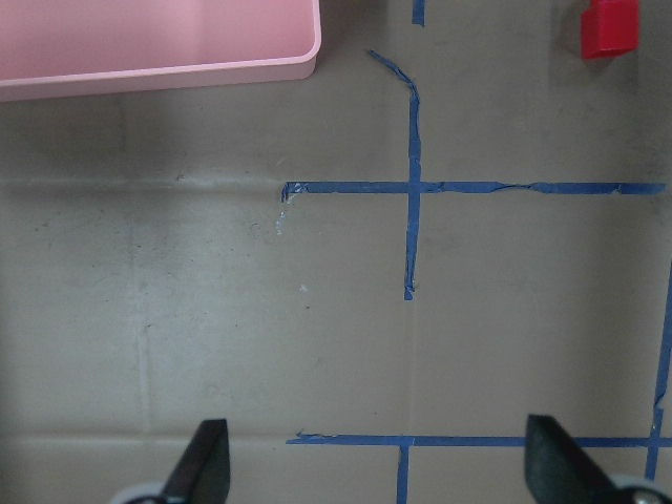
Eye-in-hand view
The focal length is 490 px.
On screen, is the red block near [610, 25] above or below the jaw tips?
Above.

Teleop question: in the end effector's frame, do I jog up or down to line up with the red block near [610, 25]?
Up.

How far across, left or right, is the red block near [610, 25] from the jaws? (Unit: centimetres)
19.9cm right.

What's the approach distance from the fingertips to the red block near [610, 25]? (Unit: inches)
About 9.6in.

